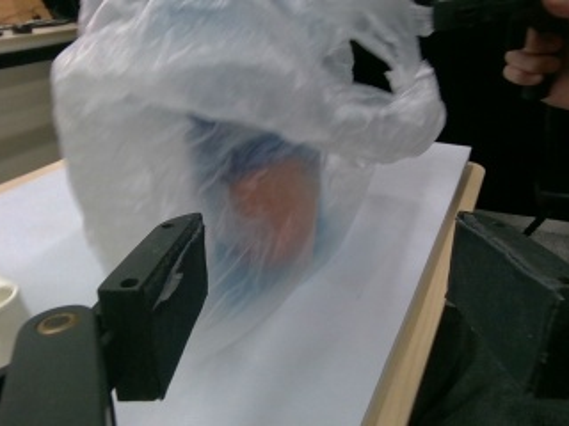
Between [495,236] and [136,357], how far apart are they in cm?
7.7

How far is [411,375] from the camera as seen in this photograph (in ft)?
0.838

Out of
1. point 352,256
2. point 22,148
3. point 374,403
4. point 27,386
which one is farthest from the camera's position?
point 22,148

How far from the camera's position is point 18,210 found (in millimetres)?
445

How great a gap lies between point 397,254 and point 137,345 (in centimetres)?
30.1

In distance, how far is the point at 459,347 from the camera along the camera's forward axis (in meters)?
0.341

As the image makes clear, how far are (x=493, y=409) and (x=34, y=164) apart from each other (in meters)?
1.844

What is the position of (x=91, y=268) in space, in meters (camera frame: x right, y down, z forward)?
(-0.173, 0.050, 0.348)

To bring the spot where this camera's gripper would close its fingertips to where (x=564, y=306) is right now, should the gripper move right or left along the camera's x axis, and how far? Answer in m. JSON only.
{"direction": "right", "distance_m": 0.036}

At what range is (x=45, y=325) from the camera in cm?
6.5

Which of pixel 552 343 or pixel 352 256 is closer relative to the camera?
pixel 552 343

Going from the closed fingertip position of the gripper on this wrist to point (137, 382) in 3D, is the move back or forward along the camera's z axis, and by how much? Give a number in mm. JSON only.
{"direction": "back", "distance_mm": 42}

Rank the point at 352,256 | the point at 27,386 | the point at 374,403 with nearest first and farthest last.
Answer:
the point at 27,386 < the point at 374,403 < the point at 352,256

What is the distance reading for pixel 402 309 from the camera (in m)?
0.288

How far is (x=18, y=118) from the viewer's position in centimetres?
153.7

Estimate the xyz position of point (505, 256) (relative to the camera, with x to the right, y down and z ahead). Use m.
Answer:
(0.045, 0.009, 0.078)

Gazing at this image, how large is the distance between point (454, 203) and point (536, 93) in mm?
134

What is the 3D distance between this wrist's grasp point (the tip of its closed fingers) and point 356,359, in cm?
17.0

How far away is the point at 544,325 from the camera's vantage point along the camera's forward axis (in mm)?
66

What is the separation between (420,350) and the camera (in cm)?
27.1

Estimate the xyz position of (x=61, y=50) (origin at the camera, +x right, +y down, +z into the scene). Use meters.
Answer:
(-0.710, -0.519, 1.233)

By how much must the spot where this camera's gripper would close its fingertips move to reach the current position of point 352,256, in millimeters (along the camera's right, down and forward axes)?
(49, 31, 227)

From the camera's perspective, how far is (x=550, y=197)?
1.188 ft

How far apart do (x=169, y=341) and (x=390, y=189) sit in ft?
1.288

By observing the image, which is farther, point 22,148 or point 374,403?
point 22,148

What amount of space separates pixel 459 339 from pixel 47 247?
0.401m
